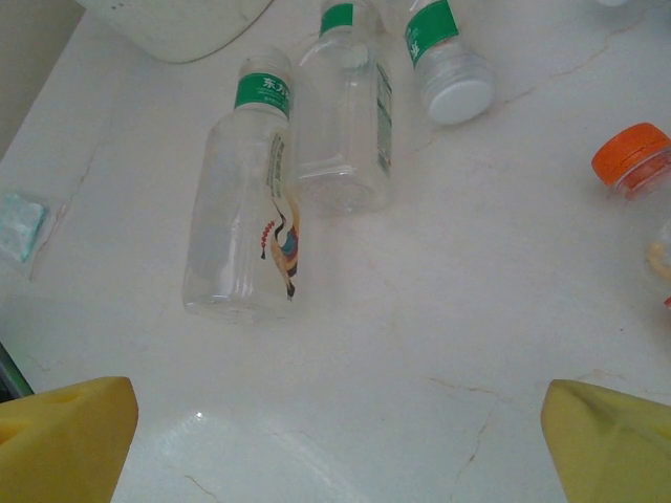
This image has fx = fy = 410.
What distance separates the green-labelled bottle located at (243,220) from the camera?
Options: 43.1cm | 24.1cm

24.1cm

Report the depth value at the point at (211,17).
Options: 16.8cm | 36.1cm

36.1cm

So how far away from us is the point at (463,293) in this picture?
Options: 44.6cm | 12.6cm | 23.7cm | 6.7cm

23.7cm

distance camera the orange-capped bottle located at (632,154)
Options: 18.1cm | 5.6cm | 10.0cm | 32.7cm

18.1cm

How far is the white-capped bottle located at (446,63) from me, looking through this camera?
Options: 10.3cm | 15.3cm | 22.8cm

22.8cm

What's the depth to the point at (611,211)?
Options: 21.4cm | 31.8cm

21.4cm

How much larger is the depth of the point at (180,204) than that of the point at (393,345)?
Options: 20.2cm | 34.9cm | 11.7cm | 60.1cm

11.7cm

